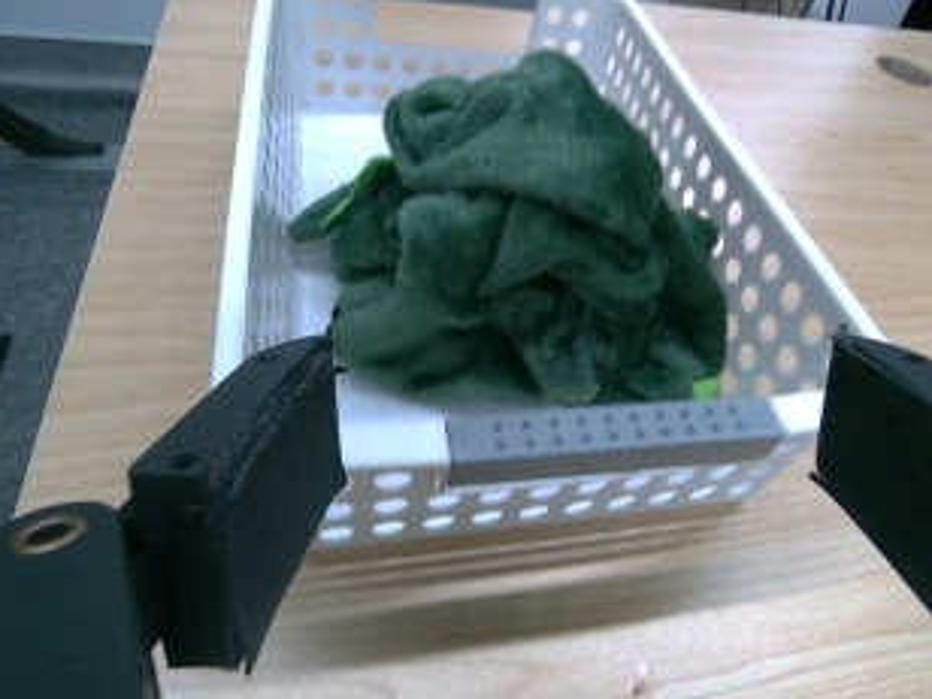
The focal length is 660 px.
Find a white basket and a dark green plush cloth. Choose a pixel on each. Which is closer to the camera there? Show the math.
White basket: at (461, 470), depth: about 13.9 cm
Dark green plush cloth: at (531, 292), depth: about 22.1 cm
Compare the depths: 13.9 < 22.1
Closer to the camera: white basket
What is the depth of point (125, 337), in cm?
22.9
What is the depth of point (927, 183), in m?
0.410
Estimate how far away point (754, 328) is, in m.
0.228
